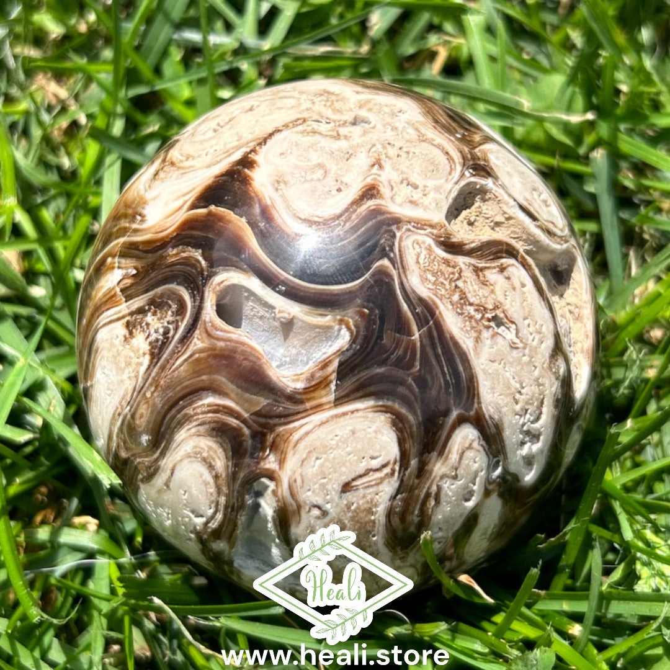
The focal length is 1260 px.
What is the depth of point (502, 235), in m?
0.186
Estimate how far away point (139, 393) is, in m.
0.184
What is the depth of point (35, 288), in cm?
24.8
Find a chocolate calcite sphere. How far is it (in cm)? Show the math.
Location: (338, 329)
Edges: (77, 334), (592, 329)
Span in pixels = sqrt((592 - 77)^2 + (334 - 329)^2) = 515 px
Physical span: about 7.4 cm
Depth = focal length * physical span / span in pixels = 1260 * 7.4 / 515 = 18.1 cm
